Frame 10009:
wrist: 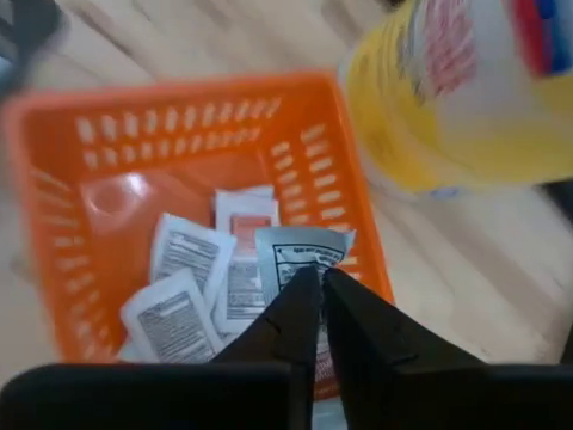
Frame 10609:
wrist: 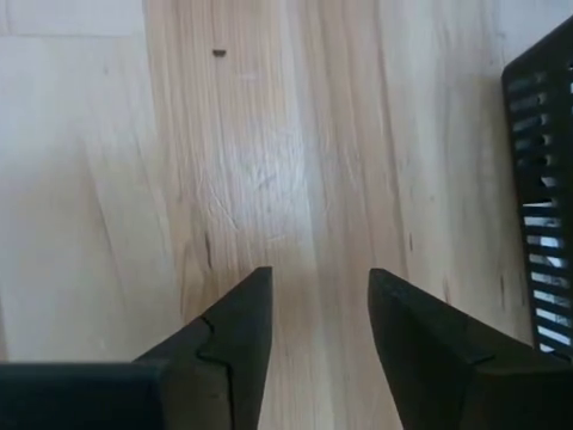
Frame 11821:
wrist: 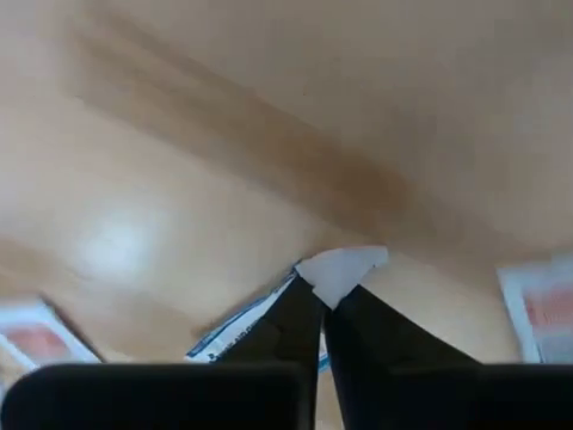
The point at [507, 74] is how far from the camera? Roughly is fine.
It's about 3 inches away.
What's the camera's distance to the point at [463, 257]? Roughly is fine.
4 inches from the camera.
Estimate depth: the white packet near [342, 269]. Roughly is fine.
Roughly 4 inches.
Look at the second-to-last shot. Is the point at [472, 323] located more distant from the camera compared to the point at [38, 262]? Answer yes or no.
No
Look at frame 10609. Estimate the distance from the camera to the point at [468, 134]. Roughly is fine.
I'd estimate 6 inches.
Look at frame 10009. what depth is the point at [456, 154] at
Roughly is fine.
Somewhere near 6 inches.
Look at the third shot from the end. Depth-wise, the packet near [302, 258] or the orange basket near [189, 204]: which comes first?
It looks like the packet is nearer.
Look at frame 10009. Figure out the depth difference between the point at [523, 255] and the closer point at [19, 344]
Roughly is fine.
5 inches, approximately.
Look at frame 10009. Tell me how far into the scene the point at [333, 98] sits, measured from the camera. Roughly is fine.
Approximately 6 inches.
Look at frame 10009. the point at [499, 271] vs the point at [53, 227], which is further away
Farther: the point at [499, 271]
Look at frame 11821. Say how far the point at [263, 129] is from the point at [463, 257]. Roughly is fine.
It comes to 2 inches.
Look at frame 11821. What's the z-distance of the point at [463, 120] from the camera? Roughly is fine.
I'd say 3 inches.
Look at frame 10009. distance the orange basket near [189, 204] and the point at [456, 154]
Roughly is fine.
~5 inches
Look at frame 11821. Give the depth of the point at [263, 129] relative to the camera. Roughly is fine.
It's roughly 3 inches from the lens.
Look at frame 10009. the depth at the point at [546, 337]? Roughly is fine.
About 11 inches.
